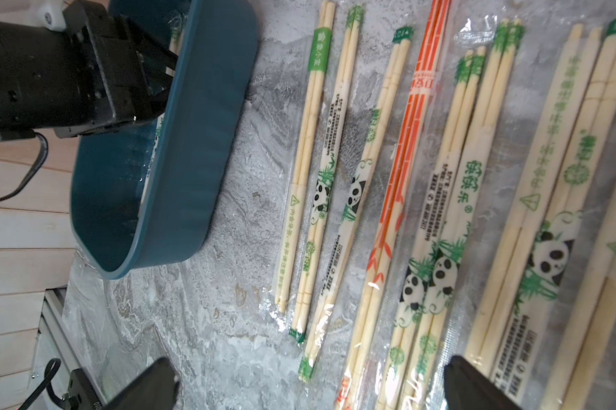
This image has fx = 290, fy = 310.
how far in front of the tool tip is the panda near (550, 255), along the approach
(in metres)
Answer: 0.035 metres forward.
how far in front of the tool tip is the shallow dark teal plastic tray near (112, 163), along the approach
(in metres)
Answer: 0.226 metres forward.
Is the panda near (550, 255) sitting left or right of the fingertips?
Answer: Right.
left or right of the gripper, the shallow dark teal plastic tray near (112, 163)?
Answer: It's left for the shallow dark teal plastic tray near (112, 163).
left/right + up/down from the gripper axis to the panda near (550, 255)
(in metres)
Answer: To line the gripper up with the panda near (550, 255) in its own frame, it should move 0.095 metres right and 0.022 metres up.
